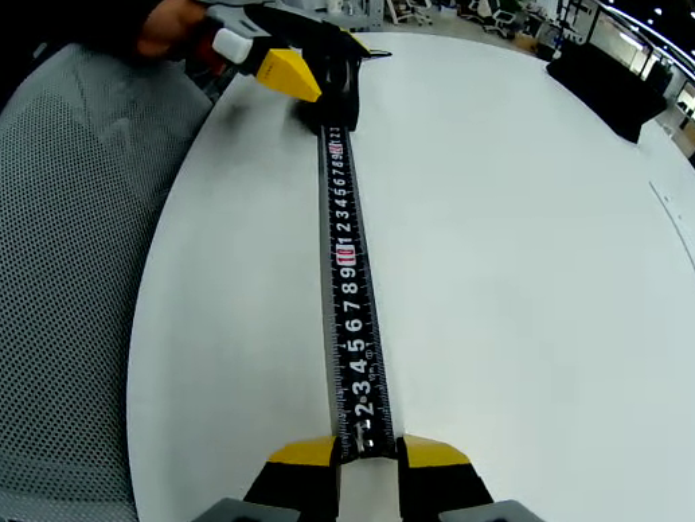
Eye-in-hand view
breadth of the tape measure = 24 mm.
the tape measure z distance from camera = 120 mm.
